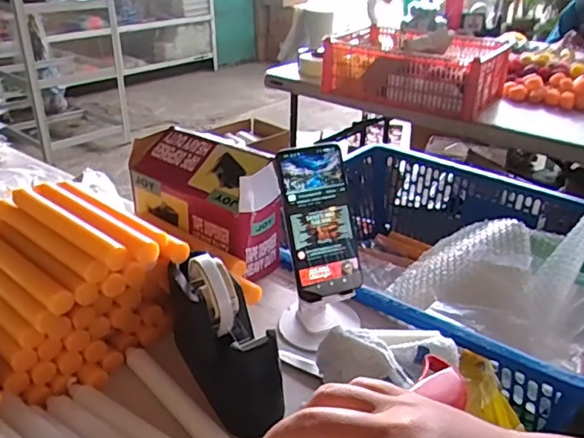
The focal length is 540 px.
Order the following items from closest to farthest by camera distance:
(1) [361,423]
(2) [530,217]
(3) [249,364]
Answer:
(1) [361,423]
(3) [249,364]
(2) [530,217]

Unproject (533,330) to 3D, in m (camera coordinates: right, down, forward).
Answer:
(0.319, 0.147, 0.699)

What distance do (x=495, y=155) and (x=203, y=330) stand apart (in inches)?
68.53

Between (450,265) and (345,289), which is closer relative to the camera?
(345,289)

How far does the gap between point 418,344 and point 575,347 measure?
28.1cm

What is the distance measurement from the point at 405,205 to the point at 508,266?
1.122 feet

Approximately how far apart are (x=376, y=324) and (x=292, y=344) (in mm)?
108

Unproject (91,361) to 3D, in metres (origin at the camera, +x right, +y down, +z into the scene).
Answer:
(-0.206, 0.147, 0.570)

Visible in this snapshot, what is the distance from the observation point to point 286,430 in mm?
234

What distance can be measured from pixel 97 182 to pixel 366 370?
2.083 feet

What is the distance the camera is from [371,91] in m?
1.519

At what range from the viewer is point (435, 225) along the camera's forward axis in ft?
3.460

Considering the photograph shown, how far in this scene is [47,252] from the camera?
1.831 ft

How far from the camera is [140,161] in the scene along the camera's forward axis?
79.1 cm

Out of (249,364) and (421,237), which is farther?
(421,237)

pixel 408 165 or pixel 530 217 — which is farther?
pixel 408 165

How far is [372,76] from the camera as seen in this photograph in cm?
149.9

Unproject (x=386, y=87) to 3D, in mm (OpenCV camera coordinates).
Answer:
(263, -364, 1485)

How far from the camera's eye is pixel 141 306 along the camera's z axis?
617 mm

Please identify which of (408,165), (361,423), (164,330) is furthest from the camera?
(408,165)

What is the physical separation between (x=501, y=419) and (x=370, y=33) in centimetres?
147.0

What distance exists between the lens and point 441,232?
1050 mm

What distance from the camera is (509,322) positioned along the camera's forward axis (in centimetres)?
70.9
